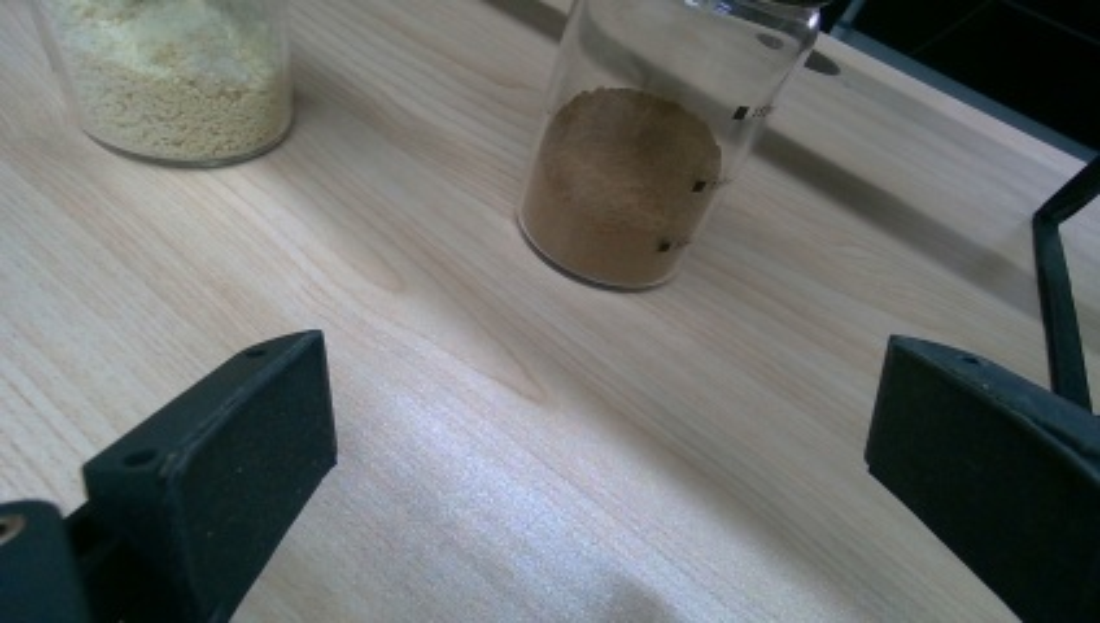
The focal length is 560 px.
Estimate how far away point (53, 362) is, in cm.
11.3
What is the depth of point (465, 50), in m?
0.26
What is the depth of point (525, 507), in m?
0.12
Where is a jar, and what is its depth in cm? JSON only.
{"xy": [673, 68], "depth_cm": 12.6}
